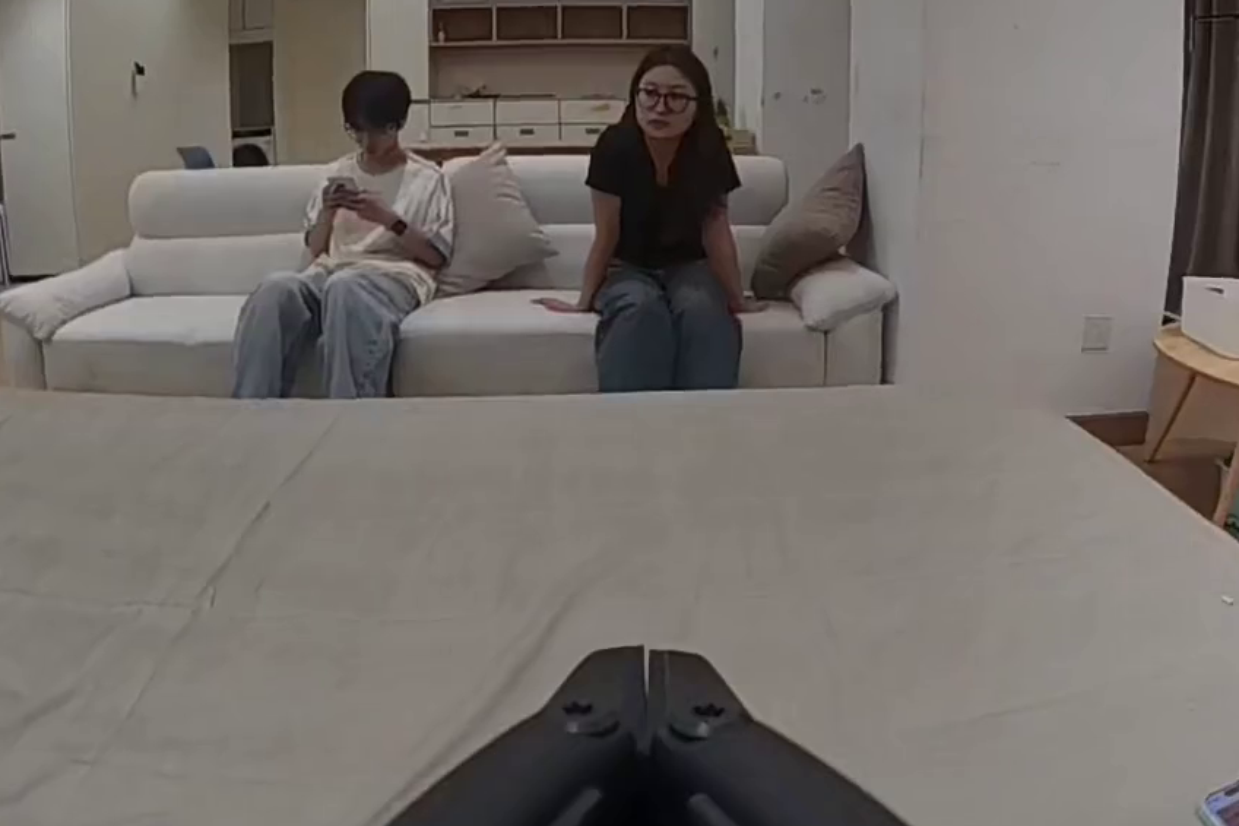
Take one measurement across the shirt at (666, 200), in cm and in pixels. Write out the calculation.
Physical size ≈ 33.5 cm
Opposite edges: (588, 183), (712, 210)
Size in pixels = √((712 - 588)² + (210 - 183)²) = 127 px
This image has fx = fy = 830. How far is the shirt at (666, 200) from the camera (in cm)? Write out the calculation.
Distance from the camera = focal length × physical size / size in pixels = 830 × 33.5 / 127 = 218.9 cm
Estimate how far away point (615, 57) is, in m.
5.67
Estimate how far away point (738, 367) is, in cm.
210.4
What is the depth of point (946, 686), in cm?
57.7
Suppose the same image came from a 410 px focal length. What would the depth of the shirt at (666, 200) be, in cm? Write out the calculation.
Distance from the camera = focal length × physical size / size in pixels = 410 × 33.5 / 127 = 108.1 cm
